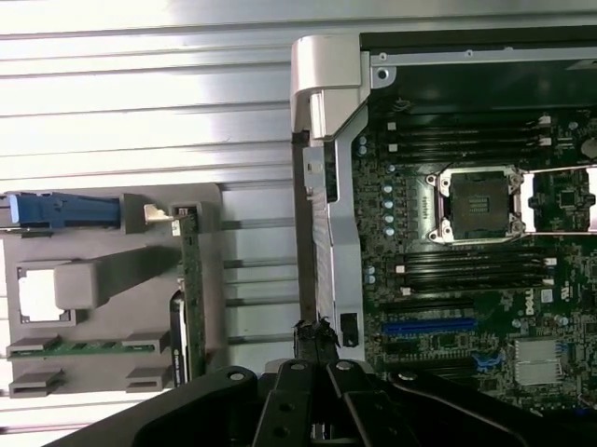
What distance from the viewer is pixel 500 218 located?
35.9cm

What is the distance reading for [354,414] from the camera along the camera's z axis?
0.265 feet

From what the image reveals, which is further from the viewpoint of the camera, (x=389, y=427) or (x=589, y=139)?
(x=589, y=139)

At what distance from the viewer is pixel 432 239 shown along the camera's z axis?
1.181 ft

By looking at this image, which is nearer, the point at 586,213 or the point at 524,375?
the point at 586,213

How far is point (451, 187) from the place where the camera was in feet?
1.171

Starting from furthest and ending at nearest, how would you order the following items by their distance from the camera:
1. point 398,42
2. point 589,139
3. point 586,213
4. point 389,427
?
point 589,139
point 586,213
point 398,42
point 389,427

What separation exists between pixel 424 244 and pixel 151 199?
27.5 centimetres

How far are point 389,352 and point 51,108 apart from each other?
0.420 metres

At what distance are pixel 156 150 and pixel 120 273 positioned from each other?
151mm

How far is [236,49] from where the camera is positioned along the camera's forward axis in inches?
14.52

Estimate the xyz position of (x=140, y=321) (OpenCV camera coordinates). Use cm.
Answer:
(-15.9, 9.5, 37.0)

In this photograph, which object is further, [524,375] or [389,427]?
[524,375]

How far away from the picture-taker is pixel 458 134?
0.355 m

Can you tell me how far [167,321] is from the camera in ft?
1.219

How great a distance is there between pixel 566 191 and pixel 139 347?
0.445 m

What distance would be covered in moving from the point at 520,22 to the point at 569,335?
0.322 meters

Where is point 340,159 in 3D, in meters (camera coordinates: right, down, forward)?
(0.026, -0.041, 0.223)

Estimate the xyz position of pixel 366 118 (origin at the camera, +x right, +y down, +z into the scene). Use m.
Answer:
(0.041, -0.066, 0.223)

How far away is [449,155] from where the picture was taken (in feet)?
1.169

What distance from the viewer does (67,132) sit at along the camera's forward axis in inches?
14.56

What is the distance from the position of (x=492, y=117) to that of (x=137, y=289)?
15.34 inches

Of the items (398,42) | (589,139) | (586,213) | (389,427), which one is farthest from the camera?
(589,139)
